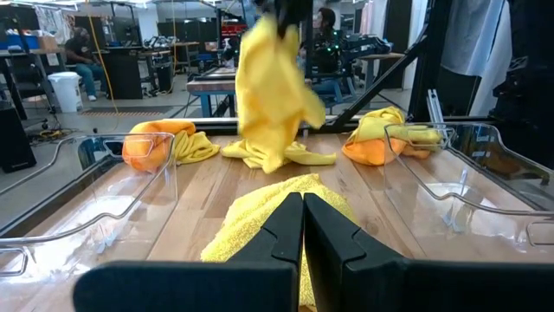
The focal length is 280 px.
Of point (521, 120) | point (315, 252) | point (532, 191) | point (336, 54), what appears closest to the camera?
point (315, 252)

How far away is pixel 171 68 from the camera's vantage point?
424.6 cm

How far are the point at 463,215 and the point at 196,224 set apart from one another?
15.14 inches

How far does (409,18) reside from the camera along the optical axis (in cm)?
343.9

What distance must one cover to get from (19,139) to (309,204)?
343.0 cm

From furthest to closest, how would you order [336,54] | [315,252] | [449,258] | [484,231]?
[336,54], [484,231], [449,258], [315,252]

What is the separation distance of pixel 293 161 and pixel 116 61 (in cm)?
439.7

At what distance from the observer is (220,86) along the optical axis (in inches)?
58.78

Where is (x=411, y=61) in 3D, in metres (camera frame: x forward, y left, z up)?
(0.685, -0.325, 0.238)

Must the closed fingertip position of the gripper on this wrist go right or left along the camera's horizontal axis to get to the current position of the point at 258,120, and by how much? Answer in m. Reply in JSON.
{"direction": "left", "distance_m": 0.043}

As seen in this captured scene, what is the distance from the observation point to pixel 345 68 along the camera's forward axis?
1.946 metres

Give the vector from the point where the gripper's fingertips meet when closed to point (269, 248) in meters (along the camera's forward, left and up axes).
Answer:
(-0.046, 0.012, -0.001)

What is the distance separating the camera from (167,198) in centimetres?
46.4

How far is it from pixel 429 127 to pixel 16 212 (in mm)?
753

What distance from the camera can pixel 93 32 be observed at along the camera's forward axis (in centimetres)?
372.9

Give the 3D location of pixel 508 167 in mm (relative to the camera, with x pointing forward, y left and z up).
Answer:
(449, -372, -14)

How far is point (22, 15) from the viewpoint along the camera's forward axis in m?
3.139

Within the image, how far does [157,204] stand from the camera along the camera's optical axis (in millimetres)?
447

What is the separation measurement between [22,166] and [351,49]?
3070 millimetres

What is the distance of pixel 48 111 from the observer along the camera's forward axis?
3.698 metres

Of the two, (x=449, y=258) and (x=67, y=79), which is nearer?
(x=449, y=258)

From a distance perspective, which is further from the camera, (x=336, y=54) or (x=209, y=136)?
(x=336, y=54)

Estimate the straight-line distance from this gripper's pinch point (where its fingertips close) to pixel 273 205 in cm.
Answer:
20.9

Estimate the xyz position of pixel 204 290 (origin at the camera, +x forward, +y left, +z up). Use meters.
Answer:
(0.035, 0.009, -0.016)

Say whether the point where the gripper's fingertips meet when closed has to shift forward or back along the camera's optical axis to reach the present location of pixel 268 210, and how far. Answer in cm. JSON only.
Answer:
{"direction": "forward", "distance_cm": 19.9}

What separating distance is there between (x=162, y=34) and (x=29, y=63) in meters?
1.622
